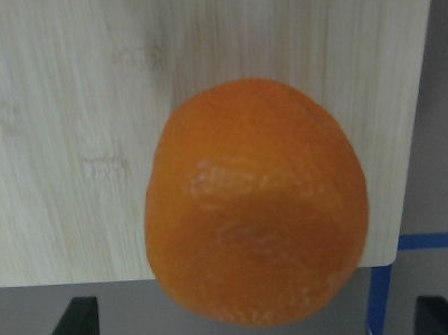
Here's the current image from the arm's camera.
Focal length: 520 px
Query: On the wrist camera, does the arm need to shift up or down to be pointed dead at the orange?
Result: up
